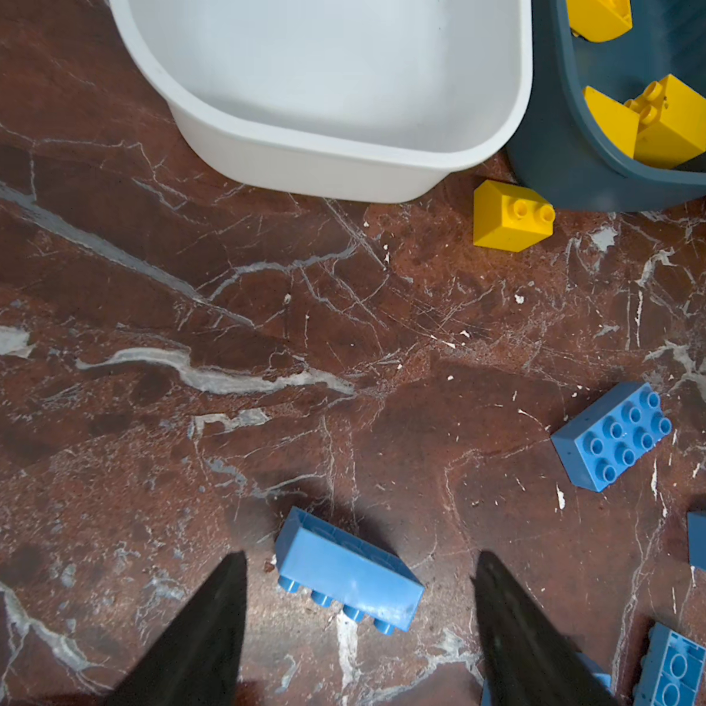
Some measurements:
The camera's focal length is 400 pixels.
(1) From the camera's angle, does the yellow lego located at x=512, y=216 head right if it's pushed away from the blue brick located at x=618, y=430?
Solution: No.
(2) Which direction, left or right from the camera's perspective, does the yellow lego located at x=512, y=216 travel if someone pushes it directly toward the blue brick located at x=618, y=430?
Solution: Right.
